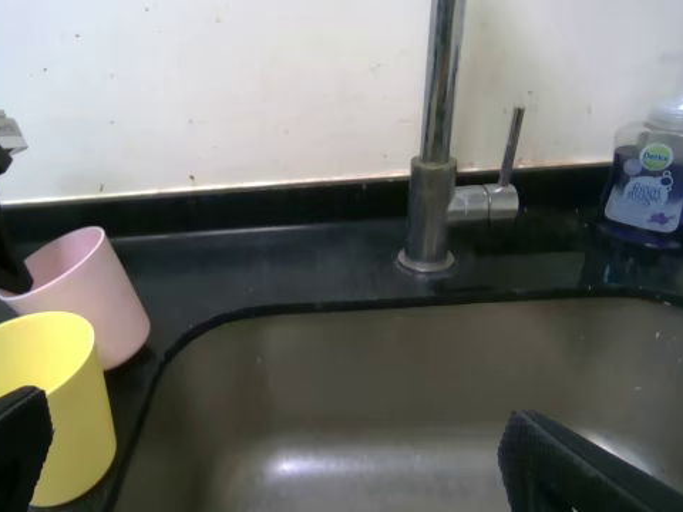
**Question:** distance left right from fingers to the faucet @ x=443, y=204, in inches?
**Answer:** Right by 5.2 inches

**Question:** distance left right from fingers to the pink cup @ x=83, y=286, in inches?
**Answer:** Left by 4.9 inches

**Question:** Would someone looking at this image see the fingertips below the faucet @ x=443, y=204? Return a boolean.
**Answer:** True

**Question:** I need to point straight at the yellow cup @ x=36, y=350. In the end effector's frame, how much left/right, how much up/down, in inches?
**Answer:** Left by 5.5 inches, down by 3.7 inches

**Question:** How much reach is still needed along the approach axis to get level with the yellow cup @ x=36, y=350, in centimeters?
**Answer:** Approx. 13.5 centimeters

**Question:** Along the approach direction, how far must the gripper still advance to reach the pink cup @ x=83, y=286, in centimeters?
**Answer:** Approx. 17.6 centimeters

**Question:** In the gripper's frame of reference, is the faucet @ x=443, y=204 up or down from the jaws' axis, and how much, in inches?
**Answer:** Down by 2.6 inches

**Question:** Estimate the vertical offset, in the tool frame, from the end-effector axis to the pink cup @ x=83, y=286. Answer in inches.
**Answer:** Down by 3.0 inches

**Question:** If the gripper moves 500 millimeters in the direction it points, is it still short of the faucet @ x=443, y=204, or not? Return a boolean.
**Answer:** False

